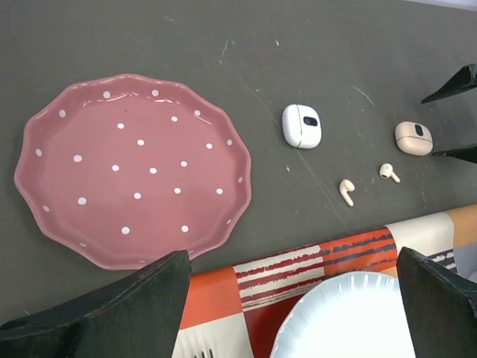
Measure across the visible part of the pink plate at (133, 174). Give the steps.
Physical span ≈ 19.6 cm
Opposite edges: (19, 191), (247, 150)
Span in the image = √((247 − 19)² + (191 − 150)²) = 232 px
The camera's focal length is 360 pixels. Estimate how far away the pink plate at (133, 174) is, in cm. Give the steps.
Depth = focal length × physical span / span in the image = 360 × 19.6 / 232 = 30.4 cm
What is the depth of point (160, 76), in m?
0.388
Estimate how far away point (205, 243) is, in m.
0.326
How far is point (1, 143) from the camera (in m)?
0.305
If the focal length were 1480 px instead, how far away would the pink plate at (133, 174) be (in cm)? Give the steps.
Depth = focal length × physical span / span in the image = 1480 × 19.6 / 232 = 125.0 cm
